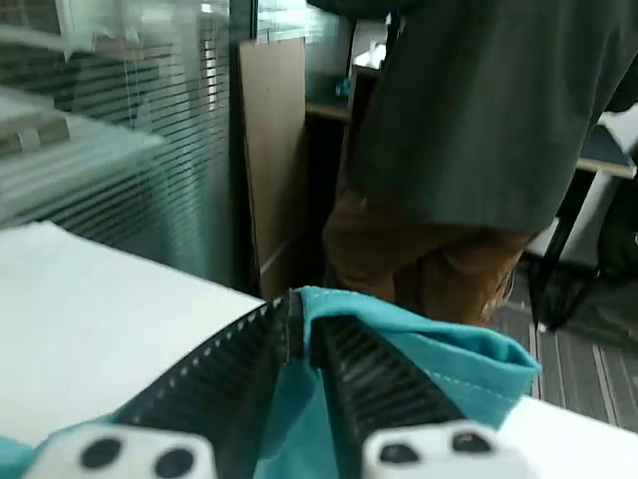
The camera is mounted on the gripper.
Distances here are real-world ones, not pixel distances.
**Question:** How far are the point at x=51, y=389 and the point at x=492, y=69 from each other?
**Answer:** 70.4 cm

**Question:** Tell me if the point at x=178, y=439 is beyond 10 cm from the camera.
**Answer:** no

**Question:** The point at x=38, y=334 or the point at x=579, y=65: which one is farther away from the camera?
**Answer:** the point at x=579, y=65

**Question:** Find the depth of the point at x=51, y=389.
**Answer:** 50.1 cm

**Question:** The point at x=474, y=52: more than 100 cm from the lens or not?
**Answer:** no

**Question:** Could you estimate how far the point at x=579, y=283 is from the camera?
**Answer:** 202.3 cm

